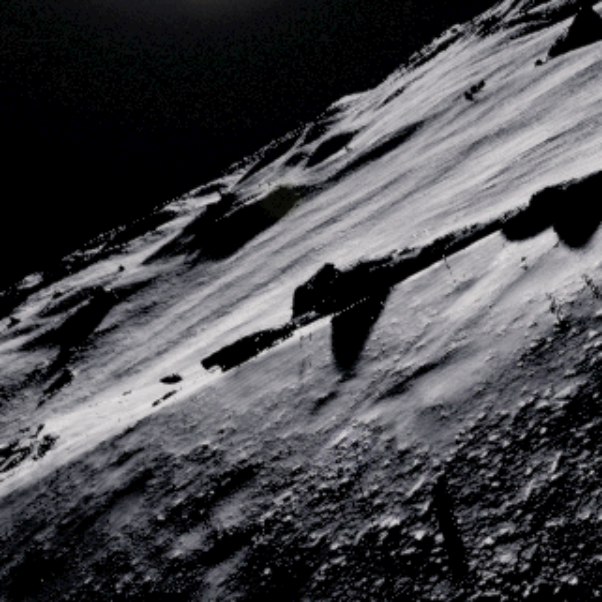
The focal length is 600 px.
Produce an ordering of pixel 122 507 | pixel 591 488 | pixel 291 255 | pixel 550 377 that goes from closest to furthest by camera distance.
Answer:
pixel 591 488 → pixel 550 377 → pixel 122 507 → pixel 291 255

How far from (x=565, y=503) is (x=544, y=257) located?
3.39 meters

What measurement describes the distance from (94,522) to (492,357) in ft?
19.2

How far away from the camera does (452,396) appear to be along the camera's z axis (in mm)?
5059

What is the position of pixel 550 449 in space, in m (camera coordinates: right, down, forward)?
(1.63, 0.97, 3.89)

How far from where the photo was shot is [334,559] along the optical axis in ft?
14.8

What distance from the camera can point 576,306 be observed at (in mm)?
4847

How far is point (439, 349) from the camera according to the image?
6.19 m

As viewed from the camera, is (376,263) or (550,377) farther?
(376,263)

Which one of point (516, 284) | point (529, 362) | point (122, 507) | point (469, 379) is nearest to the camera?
point (529, 362)

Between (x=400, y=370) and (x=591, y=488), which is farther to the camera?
(x=400, y=370)

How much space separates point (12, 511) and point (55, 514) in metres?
2.10

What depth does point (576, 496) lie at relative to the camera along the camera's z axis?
348 centimetres

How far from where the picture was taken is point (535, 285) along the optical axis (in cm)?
579

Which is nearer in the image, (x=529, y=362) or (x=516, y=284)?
(x=529, y=362)

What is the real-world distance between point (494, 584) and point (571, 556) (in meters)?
0.47

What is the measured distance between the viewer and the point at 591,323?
15.0 ft

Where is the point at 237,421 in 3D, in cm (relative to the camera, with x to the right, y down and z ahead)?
(-85, 161, 803)

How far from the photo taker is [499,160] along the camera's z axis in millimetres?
58266

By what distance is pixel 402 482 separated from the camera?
15.2 ft

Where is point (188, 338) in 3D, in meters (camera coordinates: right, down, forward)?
(-12.65, 4.25, 67.64)

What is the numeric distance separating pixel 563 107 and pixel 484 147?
9.29m

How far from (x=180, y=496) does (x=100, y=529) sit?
1454mm
